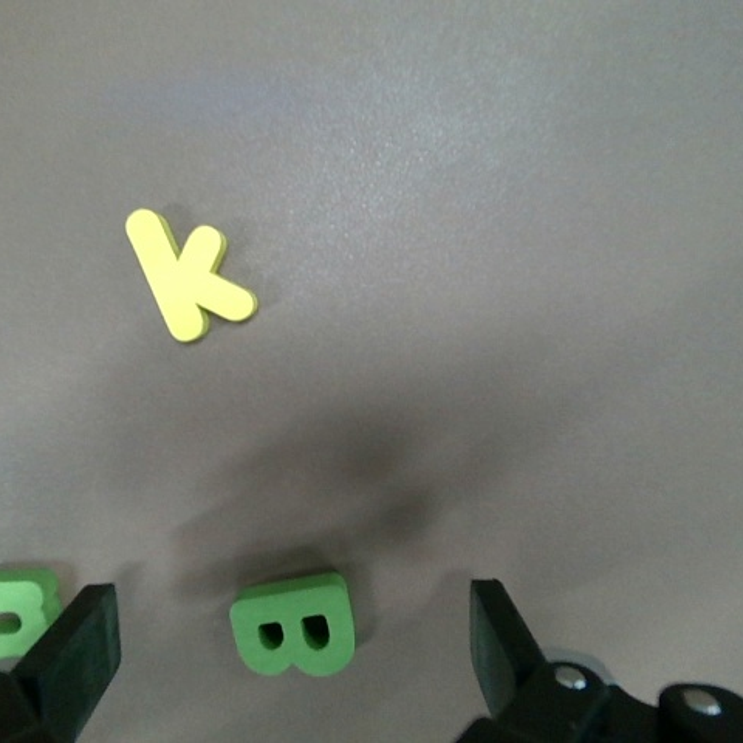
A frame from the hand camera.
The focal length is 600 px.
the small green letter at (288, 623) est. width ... 0.03 metres
